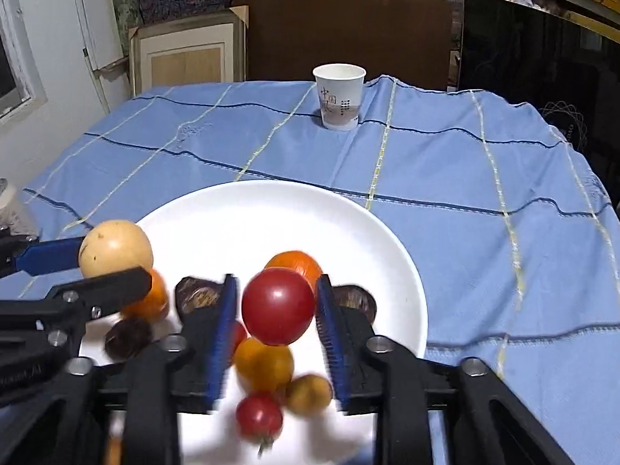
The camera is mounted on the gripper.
Operator: If the red tomato @ (277, 300) were set centered on the paper cup, would some of the paper cup still show around it when seen from above?
Robot: yes
Operator: Is it correct to say that the paper cup sits farther from the camera than the red tomato @ (277, 300)?
Robot: yes
Operator: A tally swapped the sizes of the two items. Which item, the red tomato @ (277, 300) or the paper cup, did it record as the large one?
Robot: the red tomato
